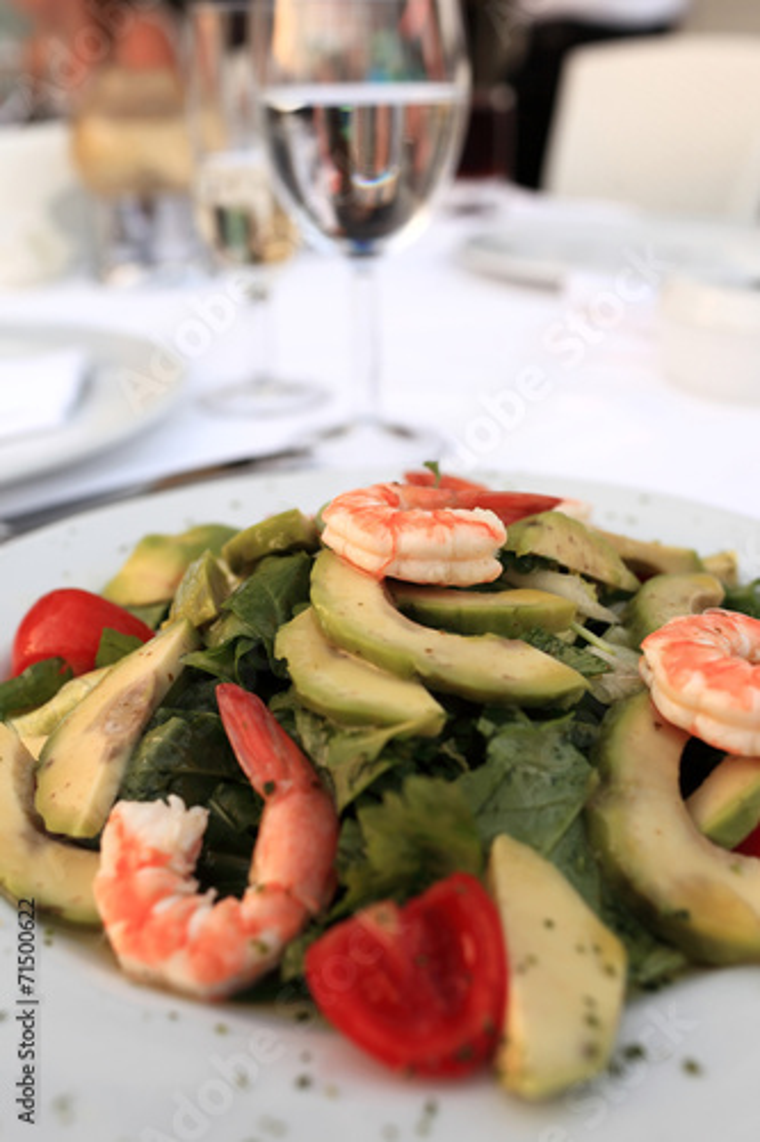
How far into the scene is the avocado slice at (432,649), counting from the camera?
37 centimeters

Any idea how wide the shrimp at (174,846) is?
5 centimeters

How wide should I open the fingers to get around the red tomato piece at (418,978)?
3 centimeters

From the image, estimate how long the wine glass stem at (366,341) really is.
7 centimeters

